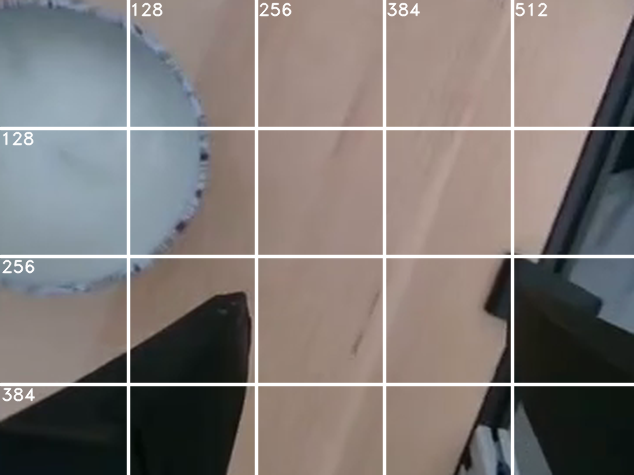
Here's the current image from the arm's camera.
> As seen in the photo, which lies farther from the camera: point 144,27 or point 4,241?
The more distant is point 144,27.
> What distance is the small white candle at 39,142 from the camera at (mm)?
Looks like 118 mm.
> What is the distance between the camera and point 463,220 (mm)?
Roughly 210 mm from the viewpoint.
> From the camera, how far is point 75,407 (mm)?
About 63 mm.
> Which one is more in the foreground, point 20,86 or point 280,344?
It looks like point 20,86 is nearer.
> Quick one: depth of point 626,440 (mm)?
70 mm.
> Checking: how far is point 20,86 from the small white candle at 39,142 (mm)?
Estimated: 12 mm.
